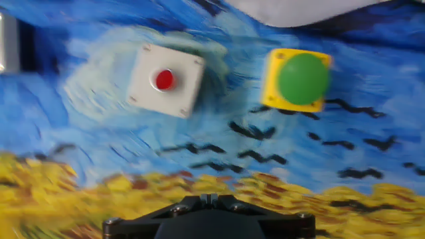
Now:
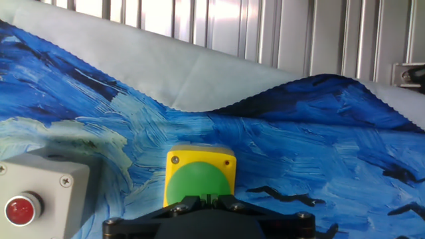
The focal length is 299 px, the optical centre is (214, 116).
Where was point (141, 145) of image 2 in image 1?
[237, 56]
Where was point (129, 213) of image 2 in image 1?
[222, 113]
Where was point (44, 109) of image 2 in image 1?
[160, 21]
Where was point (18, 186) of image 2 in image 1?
[159, 62]
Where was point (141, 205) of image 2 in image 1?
[232, 107]
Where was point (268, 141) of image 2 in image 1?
[344, 59]
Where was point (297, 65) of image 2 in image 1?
out of view
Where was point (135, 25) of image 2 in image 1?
out of view
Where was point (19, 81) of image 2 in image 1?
out of view
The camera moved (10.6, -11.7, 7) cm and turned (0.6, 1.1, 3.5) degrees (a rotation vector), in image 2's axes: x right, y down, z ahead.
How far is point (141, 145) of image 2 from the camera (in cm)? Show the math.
In image 1: (237, 56)
Lens distortion: small
Corrected for the turn = (237, 56) rotated by (-0.6, -1.1, -3.5) degrees = (228, 58)
Disparity in x = 228 - 141 = 87 px
Pixels from centre = 228 - 214 = 14 px
Depth = (focal length * move right - pixels from centre * move ahead) / disparity = (299 * 10.6 - 14 * 7) / 87 = (3169.4 - 98) / 87 = 3071.4 / 87 = 35.3 cm
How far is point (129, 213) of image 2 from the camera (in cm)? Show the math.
In image 1: (222, 113)
Lens distortion: small
Corrected for the turn = (222, 113) rotated by (-0.6, -1.1, -3.5) degrees = (216, 116)
Disparity in y = 116 - 213 = -97 px
Pixels from centre = 116 - 116 = 0 px
Depth = (focal length * move down - pixels from centre * move ahead) / disparity = (299 * (-11.7) - 0 * 7) / (-97) = (-3498.3 - 0) / (-97) = -3498.3 / (-97) = 36.1 cm
